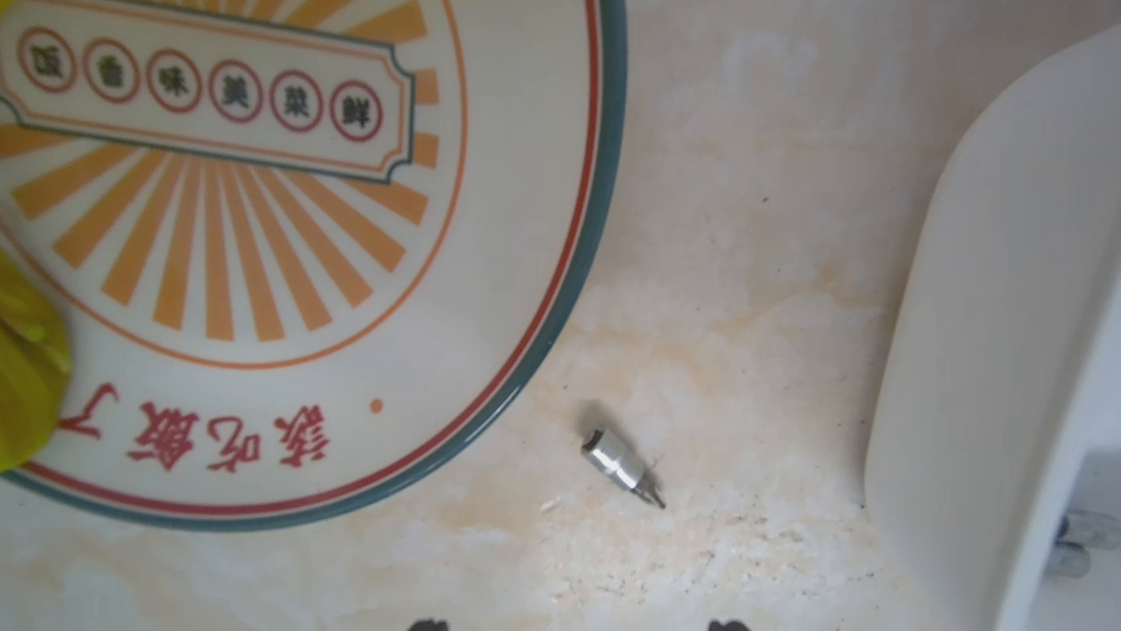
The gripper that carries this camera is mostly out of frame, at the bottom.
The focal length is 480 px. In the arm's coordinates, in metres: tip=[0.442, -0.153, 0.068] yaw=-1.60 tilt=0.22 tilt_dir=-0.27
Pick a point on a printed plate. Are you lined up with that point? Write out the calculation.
Printed plate: at (279, 209)
Going straight down, the gripper lands at: (548, 478)
Offset right in the image ≈ -0.068 m
Offset up in the image ≈ 0.076 m
Image right, in the arm's axes = (cos(yaw), sin(yaw)) = (cos(-1.60), sin(-1.60)) = (-0.029, -1.000)
Image up, in the arm's axes = (-sin(yaw), cos(yaw)) = (1.000, -0.029)
Move = offset right × image right + offset up × image up = -0.068 × (-0.029, -1.000) + 0.076 × (1.000, -0.029) = (0.078, 0.066) m
Goal = tip + move = (0.442, -0.153) + (0.078, 0.066) = (0.520, -0.087) m
Length of the move = √(0.078² + 0.066²) = 0.102 m
Lined up (within 0.02 m)? 0.102 ≥ 0.02, so no
